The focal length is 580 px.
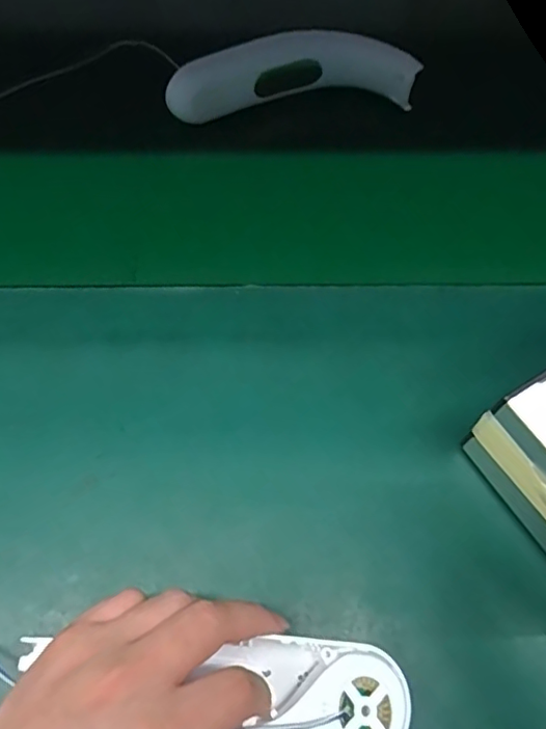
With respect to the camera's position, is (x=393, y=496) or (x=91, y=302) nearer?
(x=393, y=496)

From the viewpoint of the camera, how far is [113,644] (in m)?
0.240

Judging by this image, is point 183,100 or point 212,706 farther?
point 183,100

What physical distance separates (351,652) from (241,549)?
0.261ft

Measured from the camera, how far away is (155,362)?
0.382 metres

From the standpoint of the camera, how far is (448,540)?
0.330m

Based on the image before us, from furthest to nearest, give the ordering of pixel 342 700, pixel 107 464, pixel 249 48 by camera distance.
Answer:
1. pixel 249 48
2. pixel 107 464
3. pixel 342 700

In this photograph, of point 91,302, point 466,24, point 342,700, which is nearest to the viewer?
point 342,700

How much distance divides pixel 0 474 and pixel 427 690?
27.5 centimetres

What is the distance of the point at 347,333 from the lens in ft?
1.283

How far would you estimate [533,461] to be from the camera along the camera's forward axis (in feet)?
0.957

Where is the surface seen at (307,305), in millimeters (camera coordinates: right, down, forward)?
(24, -41, 398)

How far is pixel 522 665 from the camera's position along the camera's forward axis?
1.013 ft

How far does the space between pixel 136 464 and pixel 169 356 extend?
0.247 feet

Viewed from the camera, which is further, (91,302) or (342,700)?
(91,302)

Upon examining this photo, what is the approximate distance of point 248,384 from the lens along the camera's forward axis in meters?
0.373

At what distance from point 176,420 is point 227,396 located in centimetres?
3.5

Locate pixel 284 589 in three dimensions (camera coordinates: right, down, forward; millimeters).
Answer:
(7, 126, 324)

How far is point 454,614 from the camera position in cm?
31.9

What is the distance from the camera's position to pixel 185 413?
367mm

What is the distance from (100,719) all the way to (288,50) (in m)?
0.454

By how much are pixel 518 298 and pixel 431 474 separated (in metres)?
0.150

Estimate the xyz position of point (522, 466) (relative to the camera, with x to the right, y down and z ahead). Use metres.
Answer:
(0.129, 0.053, 0.298)
